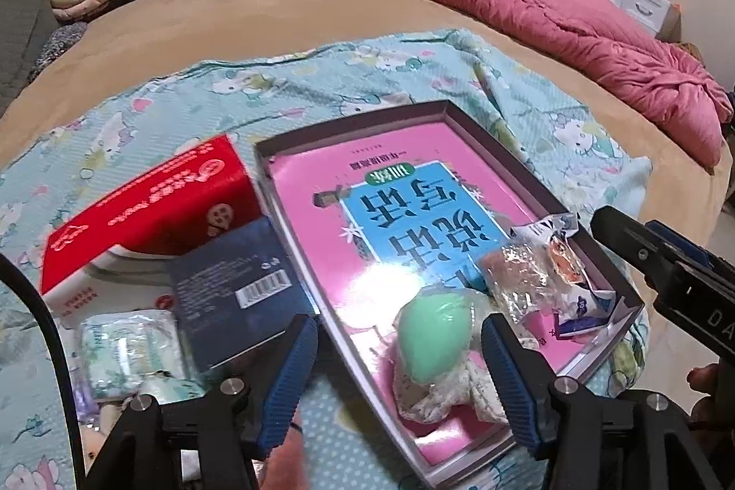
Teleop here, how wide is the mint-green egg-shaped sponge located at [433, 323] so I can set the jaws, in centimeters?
About 4.0 cm.
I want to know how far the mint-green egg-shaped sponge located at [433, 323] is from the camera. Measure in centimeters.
The depth is 17.0 cm.
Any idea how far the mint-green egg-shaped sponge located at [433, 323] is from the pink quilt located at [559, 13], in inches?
Straight line: 33.2 in.
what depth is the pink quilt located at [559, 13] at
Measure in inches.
24.7 in from the camera.
